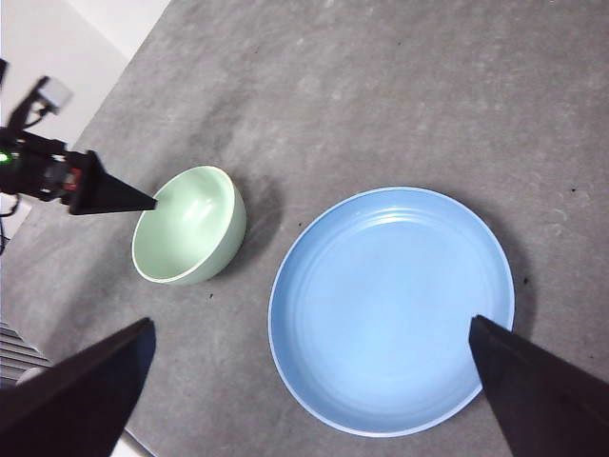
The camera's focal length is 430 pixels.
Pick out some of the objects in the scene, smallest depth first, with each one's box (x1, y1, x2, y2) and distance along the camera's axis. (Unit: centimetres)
- blue plate: [268, 188, 514, 437]; 35.9 cm
- light green bowl: [132, 166, 246, 285]; 51.2 cm

